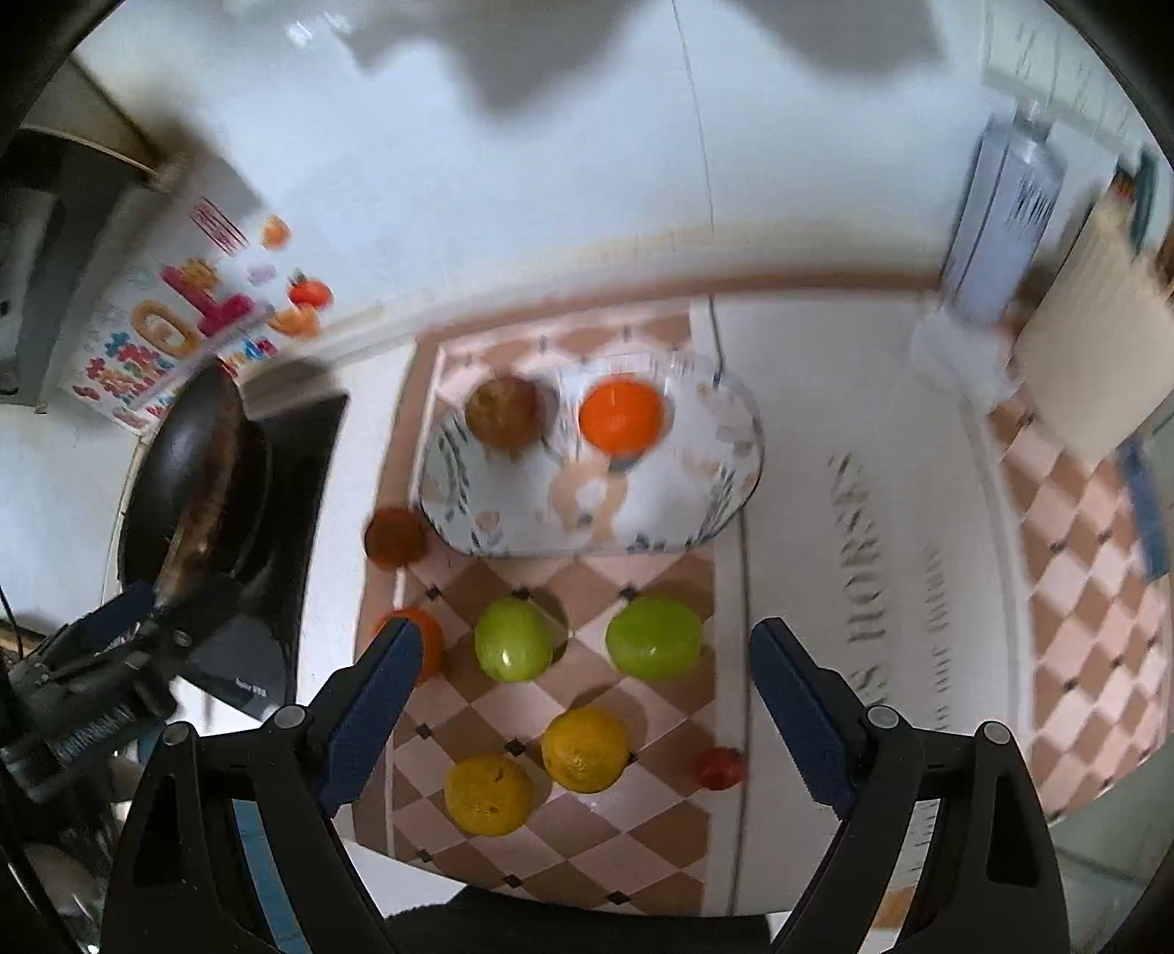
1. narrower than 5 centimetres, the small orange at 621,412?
no
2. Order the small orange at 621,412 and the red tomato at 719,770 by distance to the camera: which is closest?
red tomato
